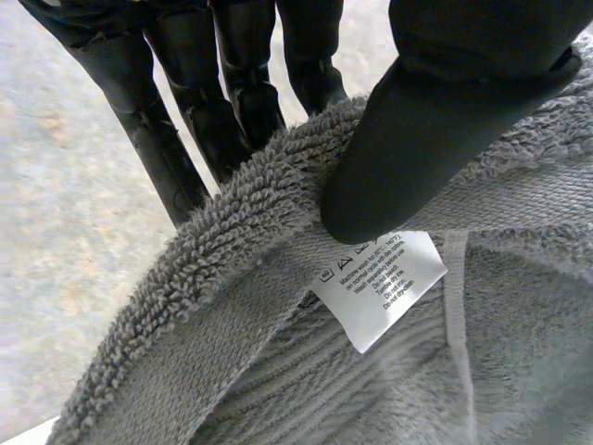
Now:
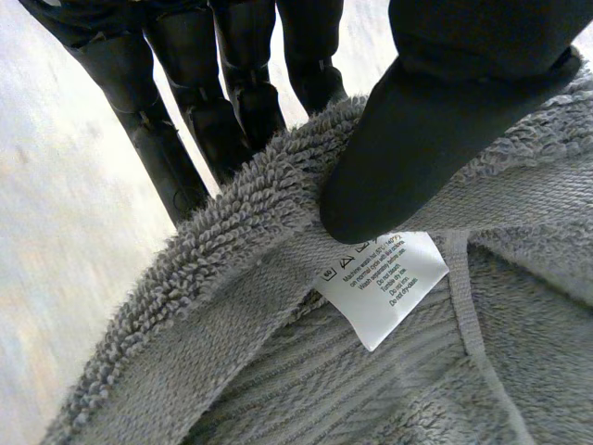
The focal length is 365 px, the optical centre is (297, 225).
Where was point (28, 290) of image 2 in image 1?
out of view
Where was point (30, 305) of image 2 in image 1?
out of view
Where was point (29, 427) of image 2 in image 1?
out of view
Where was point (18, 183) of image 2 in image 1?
out of view
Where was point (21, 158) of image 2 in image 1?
out of view
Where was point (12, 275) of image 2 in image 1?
out of view
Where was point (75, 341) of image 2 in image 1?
[22, 83]
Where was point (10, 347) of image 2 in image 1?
out of view
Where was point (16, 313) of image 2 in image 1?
out of view
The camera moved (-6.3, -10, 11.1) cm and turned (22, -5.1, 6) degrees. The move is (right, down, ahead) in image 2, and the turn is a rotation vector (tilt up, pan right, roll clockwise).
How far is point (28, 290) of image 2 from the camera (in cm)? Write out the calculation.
Same point in image 1: out of view, so can't triangulate
Depth ≈ 46.4 cm
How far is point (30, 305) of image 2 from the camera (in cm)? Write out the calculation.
Same point in image 1: out of view, so can't triangulate
Depth ≈ 45.9 cm
